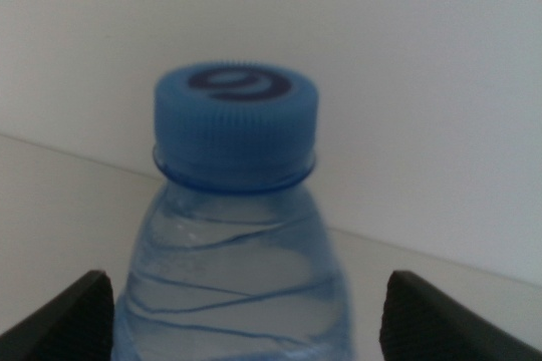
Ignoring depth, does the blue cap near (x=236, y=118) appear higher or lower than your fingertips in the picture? In the picture, the blue cap near (x=236, y=118) appears higher than the fingertips.
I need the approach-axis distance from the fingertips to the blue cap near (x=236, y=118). In the pointing direction, the distance still to close between the jaws and the blue cap near (x=236, y=118) is 0.222 meters.
